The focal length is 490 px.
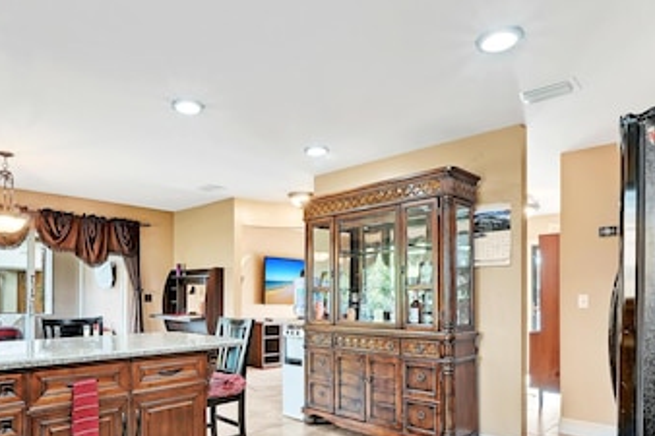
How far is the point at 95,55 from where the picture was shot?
2.62 meters

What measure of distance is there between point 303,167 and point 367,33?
255 cm

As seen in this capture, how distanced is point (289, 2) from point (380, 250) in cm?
230

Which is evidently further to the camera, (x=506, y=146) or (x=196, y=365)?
(x=506, y=146)

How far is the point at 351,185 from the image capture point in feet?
15.8

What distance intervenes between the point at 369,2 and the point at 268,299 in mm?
5676

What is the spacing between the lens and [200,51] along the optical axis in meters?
2.63

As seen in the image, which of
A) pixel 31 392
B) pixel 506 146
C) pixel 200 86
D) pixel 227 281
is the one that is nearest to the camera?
pixel 31 392

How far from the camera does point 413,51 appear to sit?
2.71 m

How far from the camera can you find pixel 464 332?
11.8 feet

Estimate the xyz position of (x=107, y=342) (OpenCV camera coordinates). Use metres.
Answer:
(-1.28, 0.72, 2.64)

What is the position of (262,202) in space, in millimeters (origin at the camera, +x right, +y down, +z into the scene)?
(-957, -180, 6946)

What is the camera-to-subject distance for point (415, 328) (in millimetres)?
3583

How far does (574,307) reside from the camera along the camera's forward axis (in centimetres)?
422

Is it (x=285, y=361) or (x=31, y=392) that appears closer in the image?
(x=31, y=392)

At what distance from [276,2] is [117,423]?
2.08 m

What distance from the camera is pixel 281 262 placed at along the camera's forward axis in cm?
760

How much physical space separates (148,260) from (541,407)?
5.49m

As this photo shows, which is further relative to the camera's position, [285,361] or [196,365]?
[285,361]

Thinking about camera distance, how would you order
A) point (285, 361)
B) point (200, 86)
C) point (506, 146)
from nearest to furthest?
point (200, 86) < point (506, 146) < point (285, 361)

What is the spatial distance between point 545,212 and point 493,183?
11.3ft

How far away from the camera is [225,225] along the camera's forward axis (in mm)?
6646

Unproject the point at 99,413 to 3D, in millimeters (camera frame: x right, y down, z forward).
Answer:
(-1089, 934, 2115)
